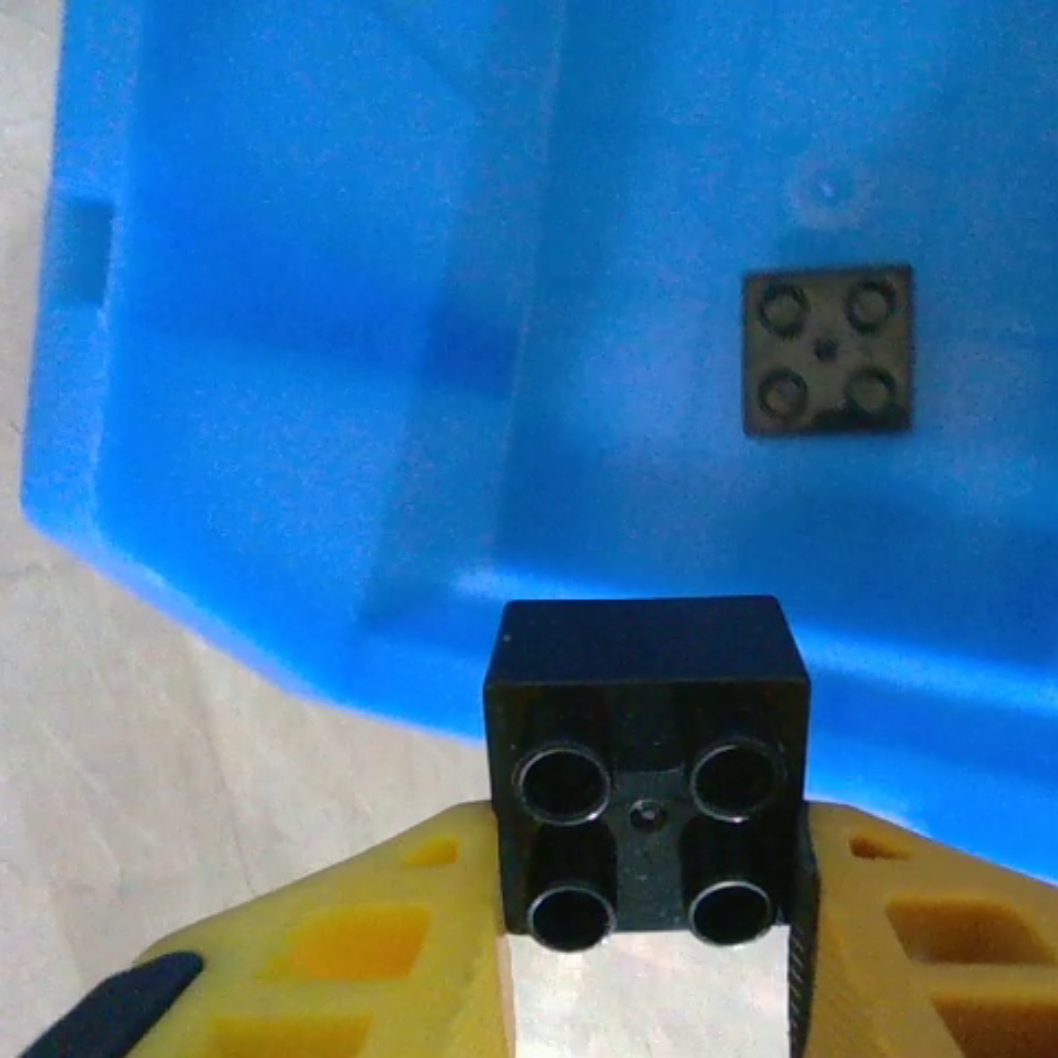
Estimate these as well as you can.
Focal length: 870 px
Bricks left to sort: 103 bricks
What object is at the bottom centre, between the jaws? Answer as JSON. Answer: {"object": "black toy building brick"}
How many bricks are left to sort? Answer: There are 103 bricks left to sort.
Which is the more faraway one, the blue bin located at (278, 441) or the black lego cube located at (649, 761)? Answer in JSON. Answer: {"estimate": "blue bin"}
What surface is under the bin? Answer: A pale, wood-like surface
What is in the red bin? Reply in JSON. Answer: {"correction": "the bin is blue, not red", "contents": "a dark toy brick with four round studs"}
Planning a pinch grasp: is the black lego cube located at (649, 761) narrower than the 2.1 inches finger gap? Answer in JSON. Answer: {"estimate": true}
